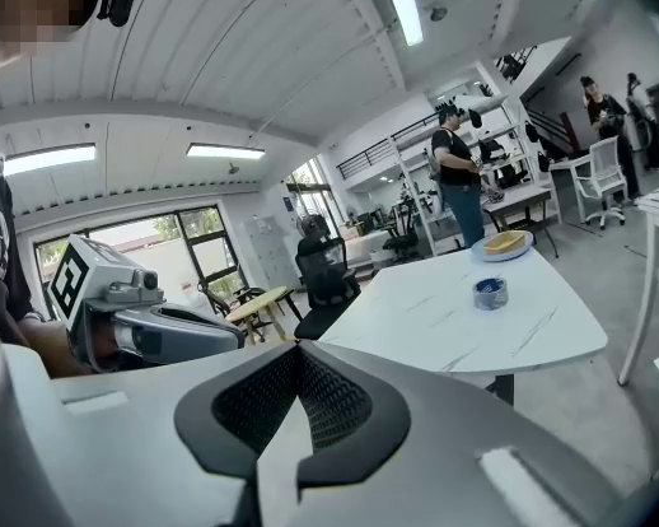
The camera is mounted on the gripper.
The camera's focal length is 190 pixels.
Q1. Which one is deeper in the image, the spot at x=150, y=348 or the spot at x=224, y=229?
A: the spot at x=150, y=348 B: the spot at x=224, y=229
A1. B: the spot at x=224, y=229

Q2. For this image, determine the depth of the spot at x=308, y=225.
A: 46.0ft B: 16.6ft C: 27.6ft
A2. B: 16.6ft

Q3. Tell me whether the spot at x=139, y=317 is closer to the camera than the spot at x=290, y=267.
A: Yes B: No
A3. A: Yes

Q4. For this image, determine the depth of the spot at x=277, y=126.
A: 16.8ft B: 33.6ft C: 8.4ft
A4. C: 8.4ft

